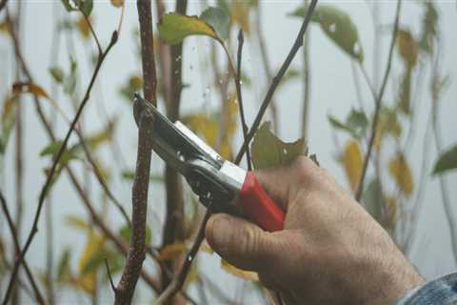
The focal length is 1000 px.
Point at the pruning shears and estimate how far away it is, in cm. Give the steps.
Location: (211, 172)
Edges: (133, 108), (282, 228)
Span in pixels = sqrt((282 - 133)^2 + (228 - 108)^2) = 191 px
Real span ≈ 13.8 cm
Depth = focal length * real span / span in pixels = 1000 * 13.8 / 191 = 72.3 cm
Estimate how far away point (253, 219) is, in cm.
74.0
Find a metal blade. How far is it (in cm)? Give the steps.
Location: (177, 141)
Edges: (134, 98), (218, 168)
Span in pixels = sqrt((218 - 134)^2 + (168 - 98)^2) = 109 px
Real span ≈ 7.8 cm
Depth = focal length * real span / span in pixels = 1000 * 7.8 / 109 = 71.6 cm
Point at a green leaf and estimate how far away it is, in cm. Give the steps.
Location: (336, 28)
Edges: (302, 6), (363, 51)
Span in pixels = sqrt((363 - 302)^2 + (51 - 6)^2) = 76 px
Real span ≈ 6.7 cm
Depth = focal length * real span / span in pixels = 1000 * 6.7 / 76 = 88.2 cm
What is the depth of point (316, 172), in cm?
76.2
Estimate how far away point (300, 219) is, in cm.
74.3
